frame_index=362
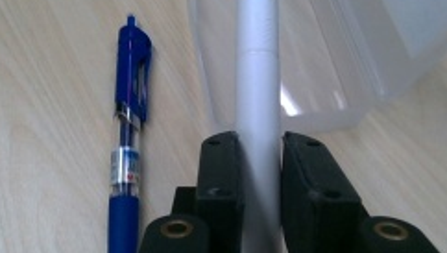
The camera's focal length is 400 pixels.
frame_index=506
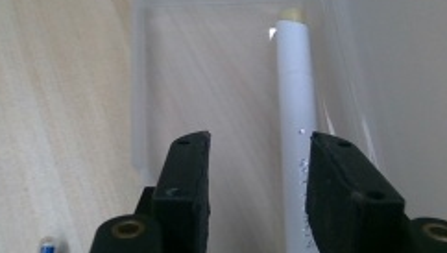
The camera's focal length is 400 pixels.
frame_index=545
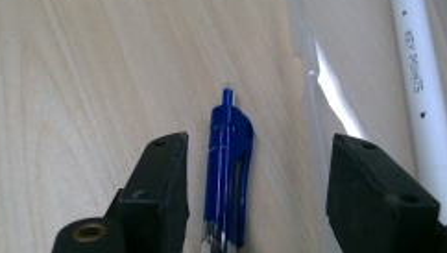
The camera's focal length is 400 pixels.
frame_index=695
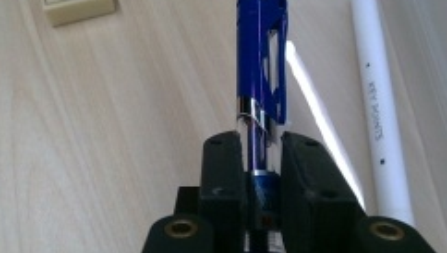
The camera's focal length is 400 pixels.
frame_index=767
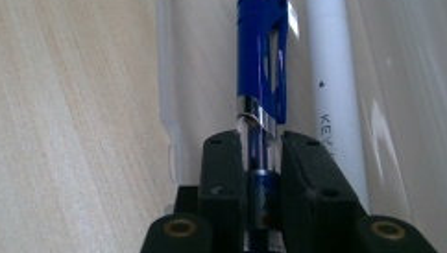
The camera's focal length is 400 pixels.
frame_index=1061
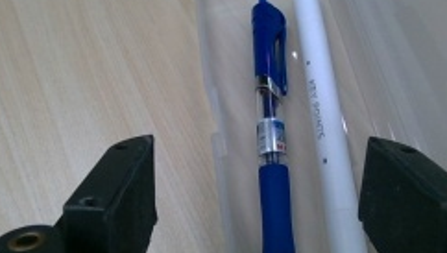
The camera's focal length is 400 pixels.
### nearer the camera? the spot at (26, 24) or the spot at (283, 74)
spot at (283, 74)

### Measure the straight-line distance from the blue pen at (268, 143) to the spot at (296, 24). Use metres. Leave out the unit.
0.075

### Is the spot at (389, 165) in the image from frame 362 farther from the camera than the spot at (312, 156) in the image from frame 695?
Yes

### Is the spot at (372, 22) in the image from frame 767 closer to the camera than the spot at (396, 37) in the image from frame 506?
Yes

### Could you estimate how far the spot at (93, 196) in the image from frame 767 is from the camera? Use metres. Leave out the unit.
0.117

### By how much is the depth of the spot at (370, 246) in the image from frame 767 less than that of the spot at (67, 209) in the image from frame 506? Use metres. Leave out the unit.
0.069

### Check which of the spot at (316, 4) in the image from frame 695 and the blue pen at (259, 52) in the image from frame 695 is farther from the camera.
spot at (316, 4) in the image from frame 695

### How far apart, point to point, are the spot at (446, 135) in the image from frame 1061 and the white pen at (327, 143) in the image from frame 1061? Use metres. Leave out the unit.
0.054

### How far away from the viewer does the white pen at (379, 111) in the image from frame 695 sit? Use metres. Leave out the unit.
0.173

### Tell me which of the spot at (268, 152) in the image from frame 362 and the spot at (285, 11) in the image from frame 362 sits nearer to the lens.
spot at (268, 152) in the image from frame 362

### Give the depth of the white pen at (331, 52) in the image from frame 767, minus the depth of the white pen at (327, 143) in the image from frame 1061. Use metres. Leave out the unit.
-0.039

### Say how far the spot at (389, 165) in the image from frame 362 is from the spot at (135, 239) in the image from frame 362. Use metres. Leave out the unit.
0.114

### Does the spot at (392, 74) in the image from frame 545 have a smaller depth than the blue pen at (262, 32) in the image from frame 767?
No

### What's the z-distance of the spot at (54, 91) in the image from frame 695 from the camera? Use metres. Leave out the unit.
0.179

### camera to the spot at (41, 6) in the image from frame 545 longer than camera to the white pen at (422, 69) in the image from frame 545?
Yes

